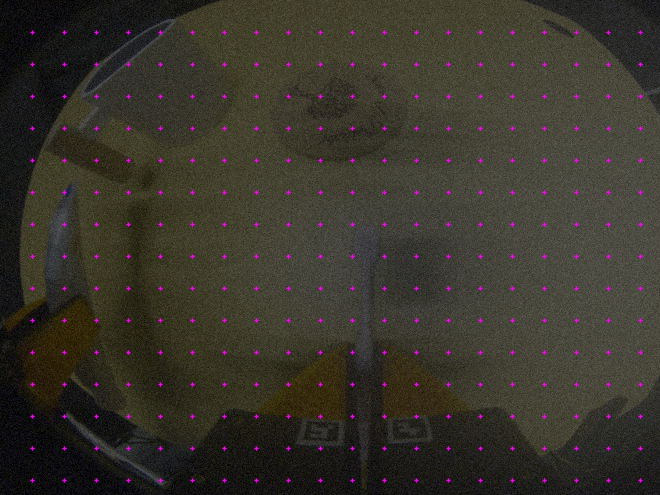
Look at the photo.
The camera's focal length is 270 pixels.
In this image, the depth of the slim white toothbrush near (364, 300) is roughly 152 millimeters.
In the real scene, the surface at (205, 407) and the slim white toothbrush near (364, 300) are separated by 179 millimeters, point to point.
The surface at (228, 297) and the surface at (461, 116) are 220 millimeters apart.
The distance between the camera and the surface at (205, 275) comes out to 175 millimeters.
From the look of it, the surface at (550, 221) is 135 millimeters from the camera.
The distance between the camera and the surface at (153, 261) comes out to 186 millimeters.
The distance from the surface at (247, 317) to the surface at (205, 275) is 46 millimeters.
